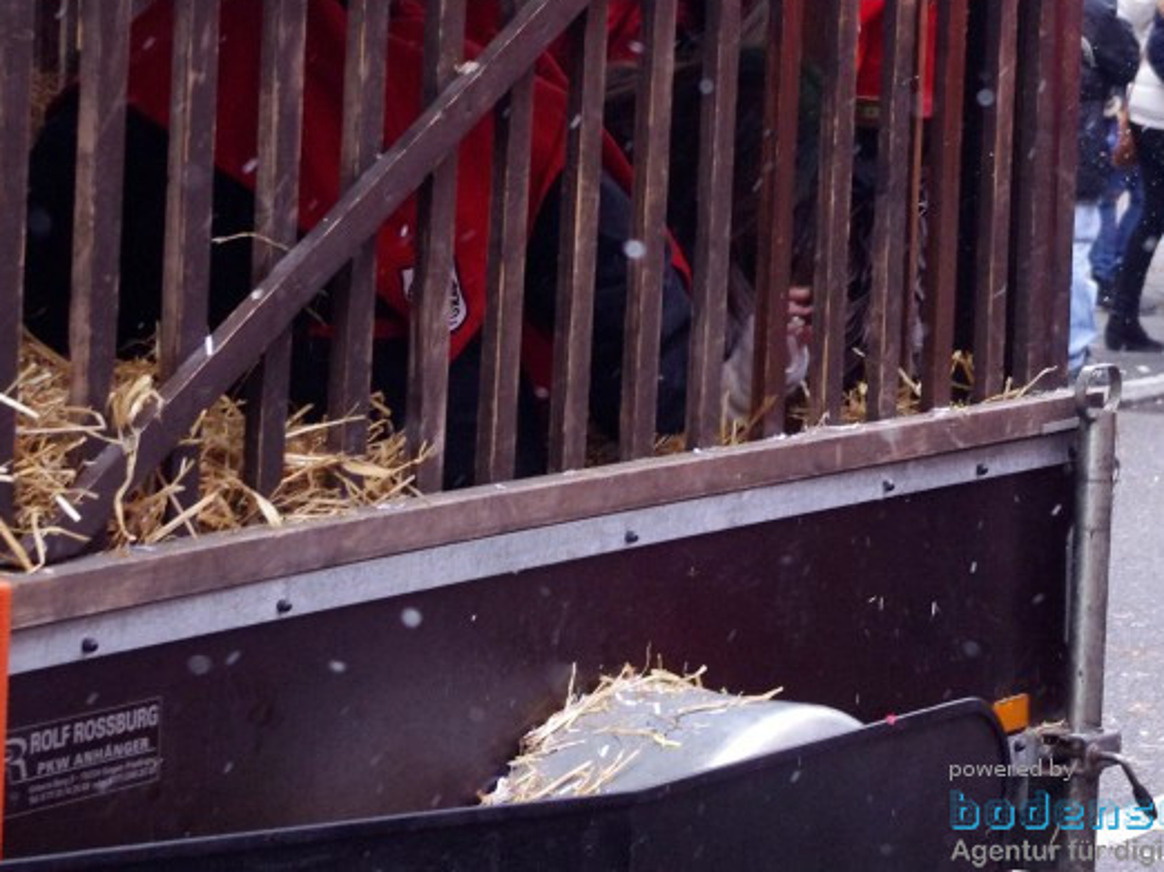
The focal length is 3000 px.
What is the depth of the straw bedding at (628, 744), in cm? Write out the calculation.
Edges: (483, 795), (815, 727)
Physical size ≈ 37.9 cm
Size in pixels = √((815 - 483)² + (795 - 727)²) = 339 px
Depth = focal length × physical size / size in pixels = 3000 × 37.9 / 339 = 335.4 cm
